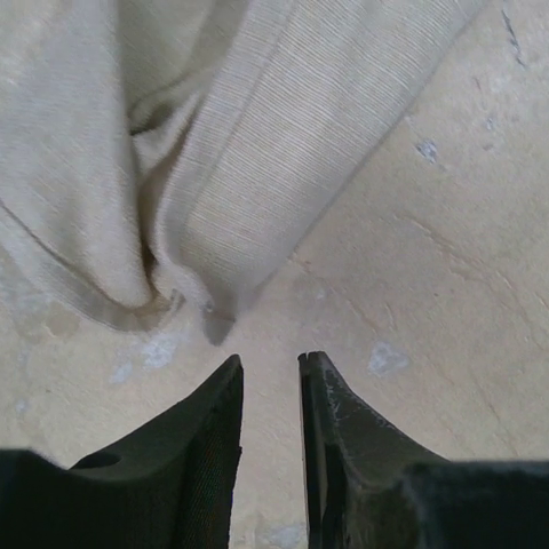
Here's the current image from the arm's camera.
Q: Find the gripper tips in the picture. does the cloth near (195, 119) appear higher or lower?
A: higher
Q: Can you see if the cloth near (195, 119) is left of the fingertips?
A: yes
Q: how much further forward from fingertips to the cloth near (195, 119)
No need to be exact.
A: roughly 39 mm
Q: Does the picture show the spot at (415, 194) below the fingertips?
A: no
